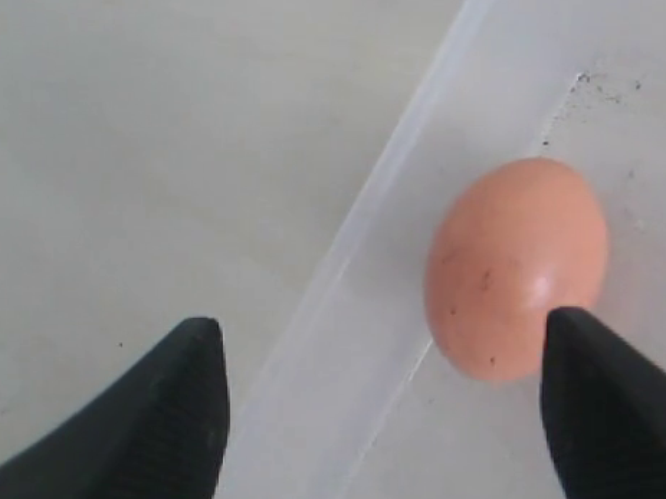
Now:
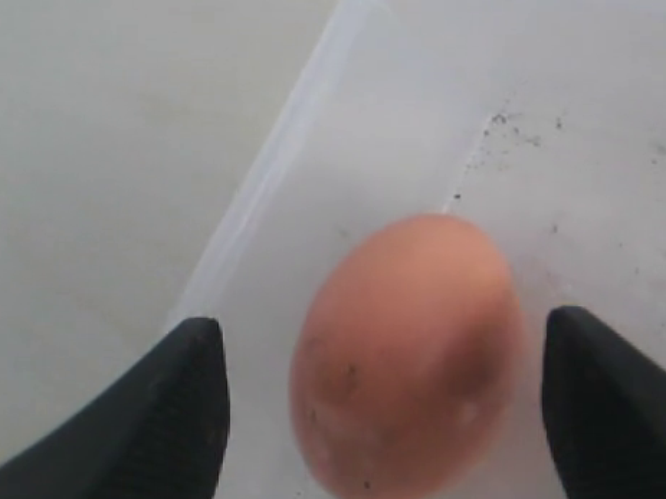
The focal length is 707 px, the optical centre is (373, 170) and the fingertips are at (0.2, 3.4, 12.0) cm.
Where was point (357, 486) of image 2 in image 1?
[484, 362]
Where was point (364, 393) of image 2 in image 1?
[495, 293]
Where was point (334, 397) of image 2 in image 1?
[470, 296]
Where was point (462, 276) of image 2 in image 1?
[571, 208]
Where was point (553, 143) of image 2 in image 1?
[631, 101]
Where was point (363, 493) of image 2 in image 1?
[487, 368]
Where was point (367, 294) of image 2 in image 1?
[494, 219]
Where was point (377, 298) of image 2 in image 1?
[503, 223]
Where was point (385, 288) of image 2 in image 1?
[509, 215]
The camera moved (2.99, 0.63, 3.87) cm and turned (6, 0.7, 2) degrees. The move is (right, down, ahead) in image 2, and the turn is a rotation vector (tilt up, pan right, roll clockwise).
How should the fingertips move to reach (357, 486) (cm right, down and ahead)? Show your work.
In image 1: (484, 362)
Lens distortion: small
Corrected for the turn = (484, 362) rotated by (-6, -0.7, -2) degrees = (487, 440)
Parallax in x = 487 - 357 = 130 px
Pixels from centre = 487 - 373 = 114 px
Depth = (focal length · move right - pixels from centre · move ahead) / parallax = (707 · 2.99 - 114 · 3.87) / 130 = (2113.93 - 441.18) / 130 = 1672.75 / 130 = 12.9 cm
Right of the camera = (x - centre x) · depth / focal length = (357 - 373) · 12.9 / 707 = -0.3 cm
Down from the camera = (y - centre y) · depth / focal length = (486 - 170) · 12.9 / 707 = 5.8 cm
Offset = (right, down, depth) - fingertips = (-0.3, 5.8, 12.9) - (0.2, 3.4, 12.0) = (-0.5, 2.4, 0.9) cm
Would the fingertips close on that exact spot? no
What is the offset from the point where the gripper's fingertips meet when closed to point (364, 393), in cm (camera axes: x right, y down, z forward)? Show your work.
In image 1: (495, 293)
Lens distortion: small
Corrected for the turn = (495, 293) rotated by (-6, -0.7, -2) degrees = (495, 366)
Parallax in x = 495 - 364 = 131 px
Pixels from centre = 495 - 373 = 122 px
Depth = (focal length · move right - pixels from centre · move ahead) / parallax = (707 · 2.99 - 122 · 3.87) / 131 = (2113.93 - 472.14) / 131 = 1641.79 / 131 = 12.5 cm
Right of the camera = (x - centre x) · depth / focal length = (364 - 373) · 12.5 / 707 = -0.2 cm
Down from the camera = (y - centre y) · depth / focal length = (393 - 170) · 12.5 / 707 = 3.9 cm
Offset = (right, down, depth) - fingertips = (-0.2, 3.9, 12.5) - (0.2, 3.4, 12.0) = (-0.4, 0.5, 0.5) cm
Would the fingertips close on that exact spot? yes
